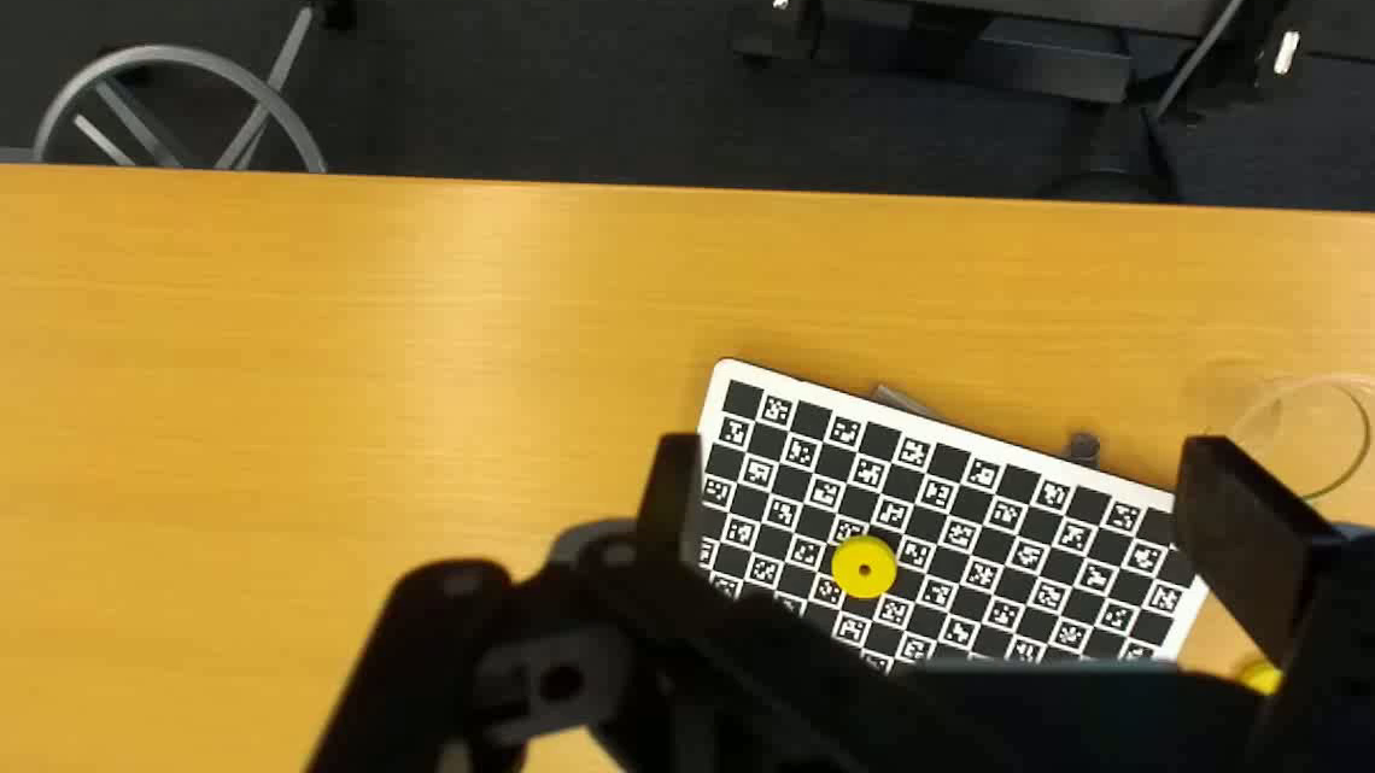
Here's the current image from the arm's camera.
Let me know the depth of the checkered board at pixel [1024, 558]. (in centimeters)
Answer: 50.4 cm
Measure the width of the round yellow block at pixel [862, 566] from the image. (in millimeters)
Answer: 38 mm
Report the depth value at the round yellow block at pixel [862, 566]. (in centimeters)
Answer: 51.1 cm
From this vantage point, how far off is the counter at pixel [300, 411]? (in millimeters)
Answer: 553 mm
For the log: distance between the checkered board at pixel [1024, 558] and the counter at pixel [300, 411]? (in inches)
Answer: 17.6 in
